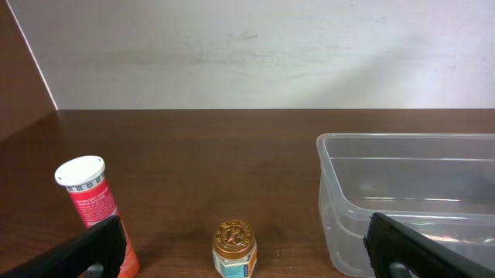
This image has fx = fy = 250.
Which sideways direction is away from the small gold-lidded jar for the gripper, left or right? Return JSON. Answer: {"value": "right"}
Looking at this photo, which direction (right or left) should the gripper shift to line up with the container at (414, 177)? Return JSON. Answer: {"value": "right"}
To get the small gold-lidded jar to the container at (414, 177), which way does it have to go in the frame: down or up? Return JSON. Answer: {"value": "up"}
